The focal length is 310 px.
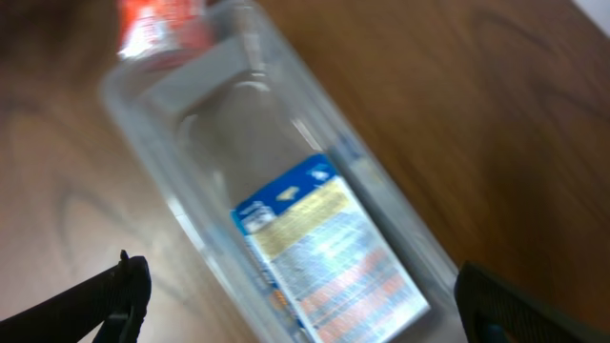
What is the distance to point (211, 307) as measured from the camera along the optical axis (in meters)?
0.295

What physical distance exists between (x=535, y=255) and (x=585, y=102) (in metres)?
0.177

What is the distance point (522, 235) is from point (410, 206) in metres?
0.119

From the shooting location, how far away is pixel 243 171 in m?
0.314

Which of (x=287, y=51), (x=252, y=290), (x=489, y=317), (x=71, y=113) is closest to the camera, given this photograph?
(x=489, y=317)

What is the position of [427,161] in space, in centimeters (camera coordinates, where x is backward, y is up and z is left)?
(-32.0, 0.9, -13.0)

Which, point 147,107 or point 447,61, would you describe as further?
point 447,61

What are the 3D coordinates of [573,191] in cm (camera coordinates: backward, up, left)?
(-31.9, -2.3, -28.3)

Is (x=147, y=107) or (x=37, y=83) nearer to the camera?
(x=147, y=107)

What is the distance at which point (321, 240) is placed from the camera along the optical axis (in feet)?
0.905

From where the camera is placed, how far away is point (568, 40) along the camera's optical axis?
0.342 m

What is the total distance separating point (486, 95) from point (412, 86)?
0.267 ft

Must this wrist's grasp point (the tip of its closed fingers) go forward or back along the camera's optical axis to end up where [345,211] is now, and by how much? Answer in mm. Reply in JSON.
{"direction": "forward", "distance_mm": 184}

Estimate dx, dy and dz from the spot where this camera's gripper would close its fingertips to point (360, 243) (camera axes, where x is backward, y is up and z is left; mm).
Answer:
(-181, -30, -52)

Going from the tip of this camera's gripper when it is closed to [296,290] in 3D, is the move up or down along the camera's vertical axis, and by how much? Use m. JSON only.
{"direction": "down", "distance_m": 0.071}

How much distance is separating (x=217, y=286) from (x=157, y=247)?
7.1cm

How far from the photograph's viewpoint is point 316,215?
0.278 m

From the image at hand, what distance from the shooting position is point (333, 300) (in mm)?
269

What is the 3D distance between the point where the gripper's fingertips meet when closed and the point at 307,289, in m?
0.190

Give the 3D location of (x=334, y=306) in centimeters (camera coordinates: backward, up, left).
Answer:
(-26.8, -11.8, -2.8)

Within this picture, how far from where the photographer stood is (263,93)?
0.327m

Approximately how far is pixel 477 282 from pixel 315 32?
31.3 cm

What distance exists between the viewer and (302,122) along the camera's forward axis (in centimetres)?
32.3

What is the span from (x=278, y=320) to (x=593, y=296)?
0.312m

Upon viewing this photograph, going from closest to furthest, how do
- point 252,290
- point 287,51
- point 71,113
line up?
1. point 287,51
2. point 252,290
3. point 71,113

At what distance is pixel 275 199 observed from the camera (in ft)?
0.920

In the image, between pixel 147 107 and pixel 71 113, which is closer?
pixel 147 107
